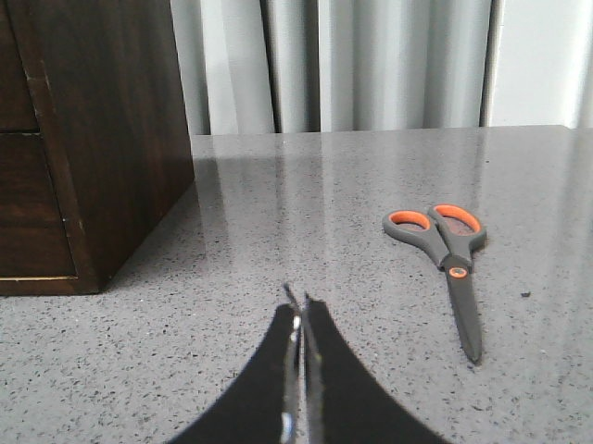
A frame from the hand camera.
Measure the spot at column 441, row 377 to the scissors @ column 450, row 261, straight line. 4.3 inches
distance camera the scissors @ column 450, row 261 12.5 inches
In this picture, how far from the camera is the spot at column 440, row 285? 12.0 inches
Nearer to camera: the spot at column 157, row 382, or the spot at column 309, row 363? the spot at column 309, row 363
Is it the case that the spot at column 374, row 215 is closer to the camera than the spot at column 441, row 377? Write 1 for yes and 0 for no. 0
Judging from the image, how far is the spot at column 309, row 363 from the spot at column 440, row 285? 9.4 inches
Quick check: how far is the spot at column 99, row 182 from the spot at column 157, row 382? 5.9 inches
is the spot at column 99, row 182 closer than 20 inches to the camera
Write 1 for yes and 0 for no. 1
